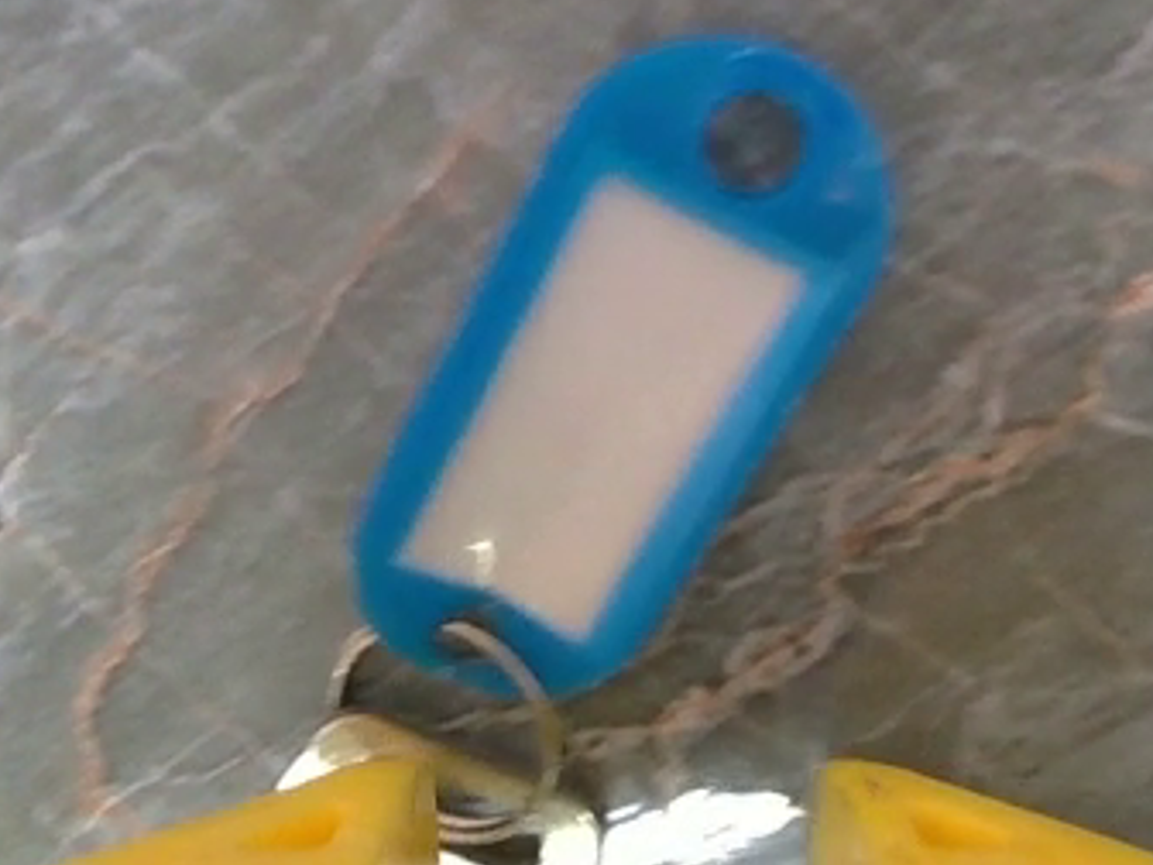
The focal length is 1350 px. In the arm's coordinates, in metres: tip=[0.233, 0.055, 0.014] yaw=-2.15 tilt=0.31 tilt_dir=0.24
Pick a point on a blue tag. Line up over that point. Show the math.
Blue tag: pixel (622, 368)
Going straight down, the gripper lands at: (637, 794)
Gap right in the image ~ 0.000 m
Gap up in the image ~ 0.032 m
Image right, in the arm's axes = (cos(yaw), sin(yaw)) = (cos(-2.15), sin(-2.15)) = (-0.547, -0.837)
Image up, in the arm's axes = (-sin(yaw), cos(yaw)) = (0.837, -0.547)
Move = gap right * image right + gap up * image up = 0.000 * (-0.547, -0.837) + 0.032 * (0.837, -0.547) = (0.027, -0.018) m
Target = tip + move = (0.233, 0.055) + (0.027, -0.018) = (0.260, 0.037) m
Length of the move = sqrt(0.027**2 + (-0.018)**2) = 0.032 m
Lined up before the move (within 0.02 m)? 0.032 >= 0.02, so no
